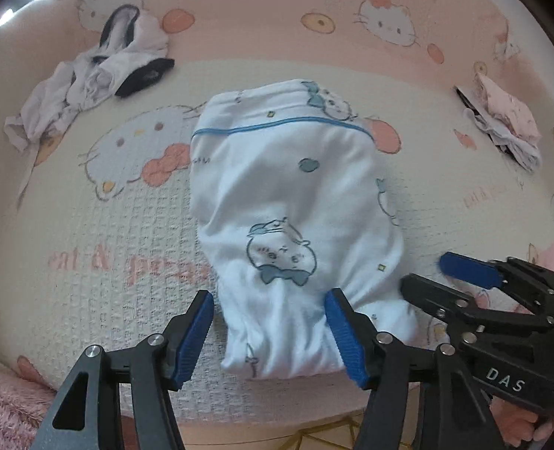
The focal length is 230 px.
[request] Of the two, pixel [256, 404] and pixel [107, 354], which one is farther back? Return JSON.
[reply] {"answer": "pixel [256, 404]"}
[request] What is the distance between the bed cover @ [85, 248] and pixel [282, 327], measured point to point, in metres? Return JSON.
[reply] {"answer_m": 0.162}
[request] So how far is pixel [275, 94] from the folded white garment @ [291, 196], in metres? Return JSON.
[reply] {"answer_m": 0.070}
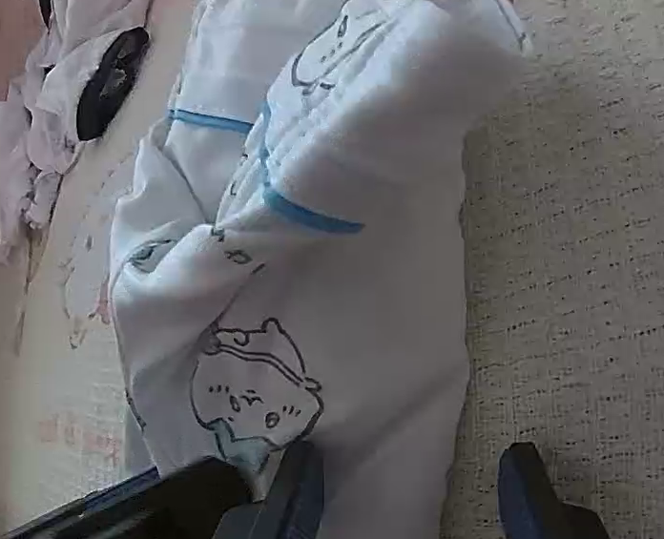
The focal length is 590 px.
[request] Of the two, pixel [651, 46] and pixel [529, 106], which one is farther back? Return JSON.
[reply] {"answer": "pixel [529, 106]"}
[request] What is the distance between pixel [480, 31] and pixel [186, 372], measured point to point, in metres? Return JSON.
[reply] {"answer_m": 0.095}
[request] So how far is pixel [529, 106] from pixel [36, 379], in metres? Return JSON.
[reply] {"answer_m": 0.401}
